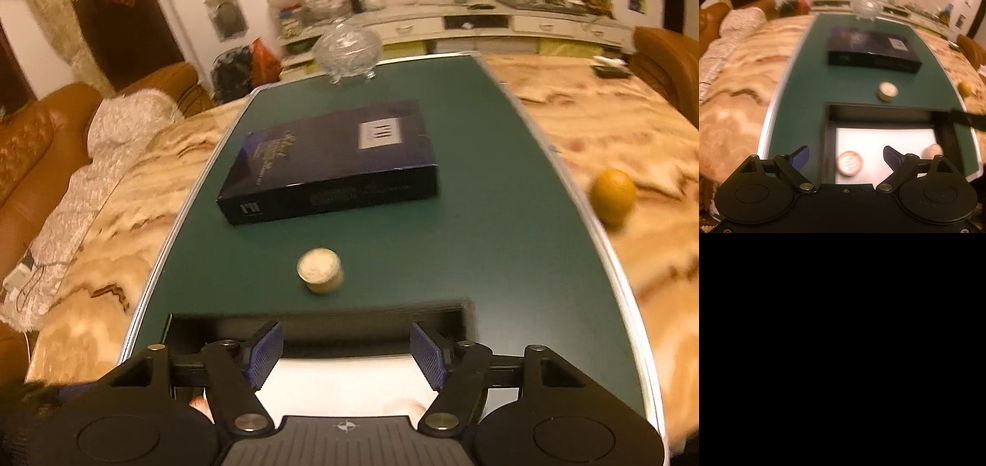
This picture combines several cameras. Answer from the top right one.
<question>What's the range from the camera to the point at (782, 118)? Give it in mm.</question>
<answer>259 mm</answer>
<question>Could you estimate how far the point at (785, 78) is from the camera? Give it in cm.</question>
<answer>31.5 cm</answer>
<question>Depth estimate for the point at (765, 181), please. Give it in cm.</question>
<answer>5.7 cm</answer>
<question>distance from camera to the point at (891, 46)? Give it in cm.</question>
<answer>35.3 cm</answer>
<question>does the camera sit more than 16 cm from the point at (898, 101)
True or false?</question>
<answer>true</answer>
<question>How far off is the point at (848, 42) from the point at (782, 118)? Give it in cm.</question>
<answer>26.7 cm</answer>
